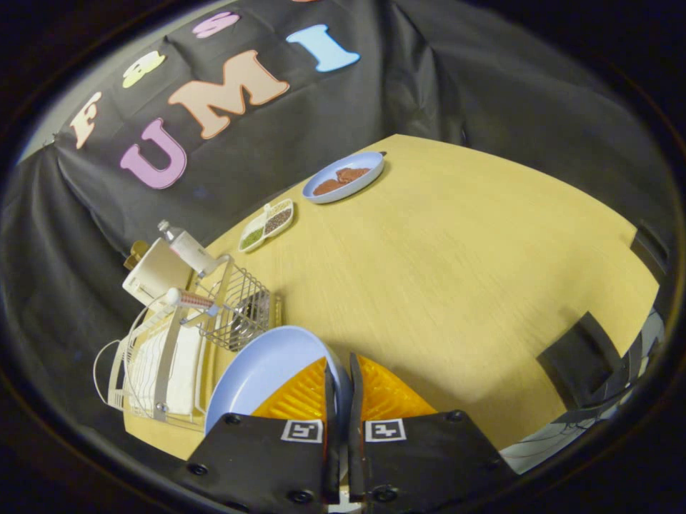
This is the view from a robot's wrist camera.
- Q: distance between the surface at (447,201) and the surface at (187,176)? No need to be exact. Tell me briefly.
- My estimate is 85 centimetres.
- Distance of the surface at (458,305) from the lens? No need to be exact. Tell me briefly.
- 19 centimetres or so.
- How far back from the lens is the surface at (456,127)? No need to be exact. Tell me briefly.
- The surface at (456,127) sits about 62 centimetres away.
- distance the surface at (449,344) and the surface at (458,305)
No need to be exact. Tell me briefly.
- Around 4 centimetres, point to point.
